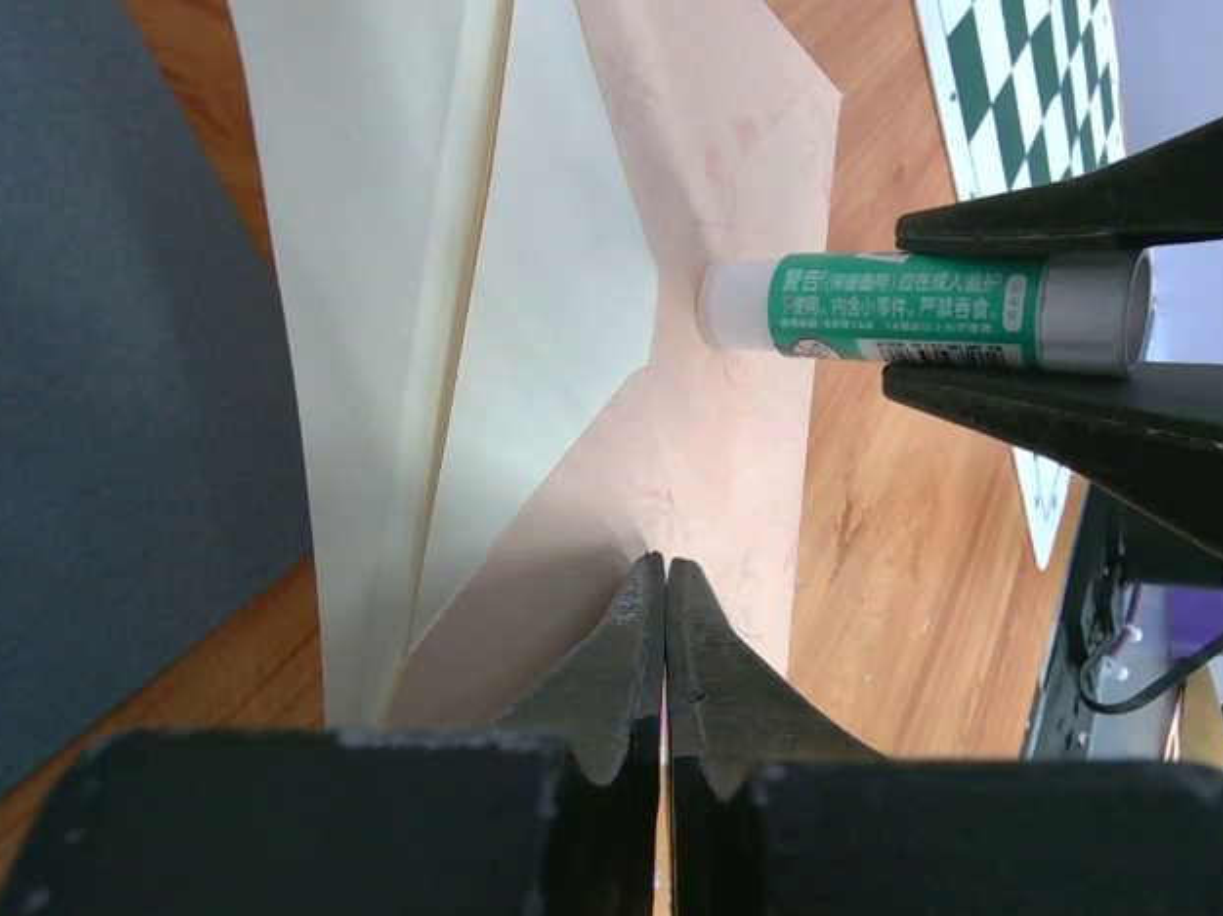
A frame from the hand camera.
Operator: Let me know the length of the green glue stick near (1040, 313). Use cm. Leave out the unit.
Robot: 7.8
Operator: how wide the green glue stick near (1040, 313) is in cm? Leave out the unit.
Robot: 1.8
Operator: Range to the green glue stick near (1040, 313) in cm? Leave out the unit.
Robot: 12.6
